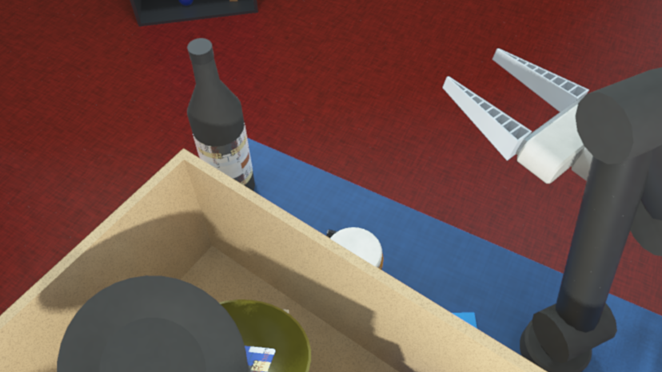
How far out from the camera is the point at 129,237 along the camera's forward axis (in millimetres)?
720

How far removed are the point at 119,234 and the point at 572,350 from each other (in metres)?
0.557

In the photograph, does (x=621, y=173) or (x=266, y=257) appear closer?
(x=621, y=173)

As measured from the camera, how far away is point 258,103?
2.341m

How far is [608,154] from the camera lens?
0.527m

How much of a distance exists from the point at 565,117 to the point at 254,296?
48.6 cm

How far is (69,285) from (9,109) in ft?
6.422

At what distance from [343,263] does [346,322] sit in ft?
0.525

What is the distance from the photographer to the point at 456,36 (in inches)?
101.25

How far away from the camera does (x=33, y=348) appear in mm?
668

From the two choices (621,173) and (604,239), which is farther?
(604,239)

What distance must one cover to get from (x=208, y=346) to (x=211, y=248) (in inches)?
10.55

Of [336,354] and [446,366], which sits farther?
[336,354]

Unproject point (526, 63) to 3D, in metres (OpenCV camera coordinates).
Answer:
(0.251, -0.157, 0.760)

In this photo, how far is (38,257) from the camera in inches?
76.42

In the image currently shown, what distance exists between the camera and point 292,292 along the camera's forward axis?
83.9 cm

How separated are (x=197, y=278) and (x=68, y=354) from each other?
1.039 ft

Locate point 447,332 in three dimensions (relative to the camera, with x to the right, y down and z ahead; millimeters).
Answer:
(123, 155, 627)

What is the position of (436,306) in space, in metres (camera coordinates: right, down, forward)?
(0.110, 0.127, 0.623)

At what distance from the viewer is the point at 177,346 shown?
64.4 centimetres

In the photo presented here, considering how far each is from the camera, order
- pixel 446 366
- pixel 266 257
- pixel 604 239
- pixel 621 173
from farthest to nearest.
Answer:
1. pixel 266 257
2. pixel 446 366
3. pixel 604 239
4. pixel 621 173

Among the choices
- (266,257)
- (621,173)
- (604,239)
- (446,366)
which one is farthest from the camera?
(266,257)

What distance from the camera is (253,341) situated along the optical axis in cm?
75.5
